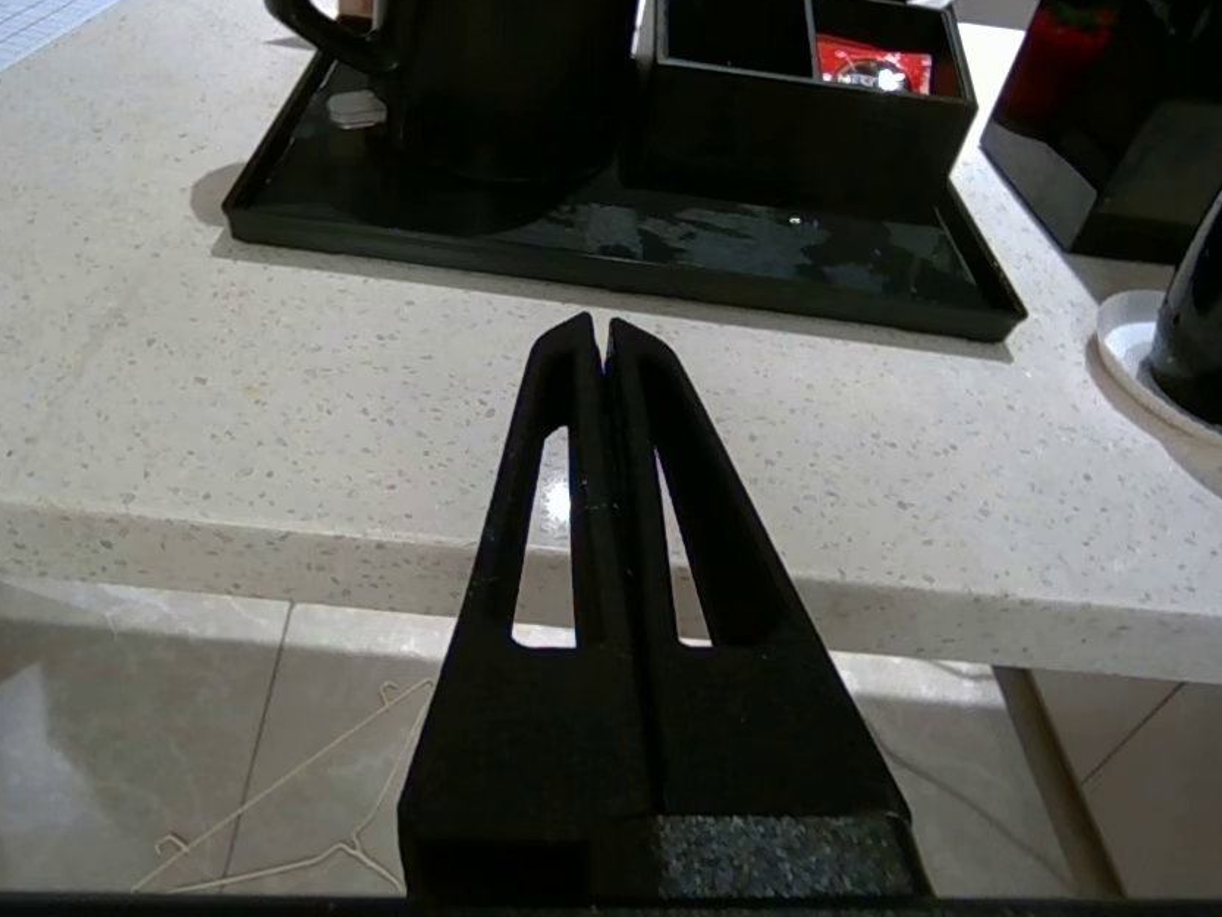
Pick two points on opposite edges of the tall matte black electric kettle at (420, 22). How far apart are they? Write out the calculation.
Actual size ≈ 16.3 cm
Opposite edges: (283, 22), (633, 22)
Apparent size = 633 − 283 = 350 px
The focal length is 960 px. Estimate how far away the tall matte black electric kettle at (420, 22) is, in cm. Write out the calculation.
Distance = focal length × actual size ÷ apparent size = 960 × 16.3 ÷ 350 = 44.7 cm
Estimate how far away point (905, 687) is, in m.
1.290
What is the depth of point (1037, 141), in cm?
53.7
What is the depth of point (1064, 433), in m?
0.385
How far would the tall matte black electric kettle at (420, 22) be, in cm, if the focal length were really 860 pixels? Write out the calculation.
Distance = focal length × actual size ÷ apparent size = 860 × 16.3 ÷ 350 = 40.1 cm
